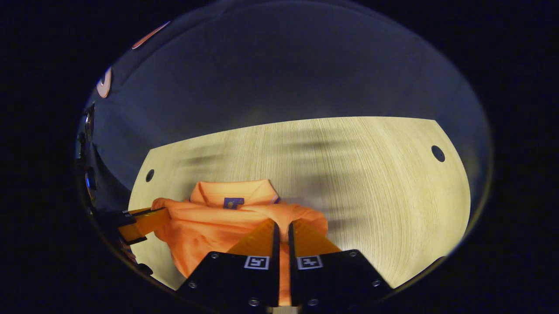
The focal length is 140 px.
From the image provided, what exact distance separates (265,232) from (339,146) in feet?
0.728

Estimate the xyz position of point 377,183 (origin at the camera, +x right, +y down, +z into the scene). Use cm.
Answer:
(16.6, 4.5, 19.5)

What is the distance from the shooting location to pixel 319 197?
8.11 inches

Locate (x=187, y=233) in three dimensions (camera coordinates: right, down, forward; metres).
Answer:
(-0.157, 0.141, 0.166)

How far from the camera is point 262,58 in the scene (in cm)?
16.9

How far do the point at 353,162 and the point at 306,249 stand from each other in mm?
200

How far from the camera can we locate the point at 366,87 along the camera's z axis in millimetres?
216

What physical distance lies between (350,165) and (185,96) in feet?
1.224

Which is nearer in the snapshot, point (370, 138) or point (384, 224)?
point (384, 224)

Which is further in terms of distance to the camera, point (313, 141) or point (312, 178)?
point (313, 141)

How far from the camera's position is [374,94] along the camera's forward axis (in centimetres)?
23.0

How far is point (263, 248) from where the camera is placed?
0.086 m

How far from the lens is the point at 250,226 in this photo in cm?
17.3

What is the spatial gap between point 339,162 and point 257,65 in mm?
243

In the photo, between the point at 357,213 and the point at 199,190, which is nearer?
the point at 357,213

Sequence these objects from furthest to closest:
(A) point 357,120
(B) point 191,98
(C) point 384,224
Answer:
(A) point 357,120, (B) point 191,98, (C) point 384,224

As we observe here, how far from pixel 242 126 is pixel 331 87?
0.241 meters

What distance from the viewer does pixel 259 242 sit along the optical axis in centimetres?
9.5

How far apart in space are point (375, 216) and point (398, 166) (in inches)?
4.84

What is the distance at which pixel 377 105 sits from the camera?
0.860ft

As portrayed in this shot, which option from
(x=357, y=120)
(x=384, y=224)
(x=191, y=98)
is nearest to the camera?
(x=384, y=224)

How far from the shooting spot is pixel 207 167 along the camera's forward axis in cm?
28.5

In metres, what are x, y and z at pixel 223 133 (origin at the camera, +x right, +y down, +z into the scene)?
(-0.152, -0.083, 0.349)
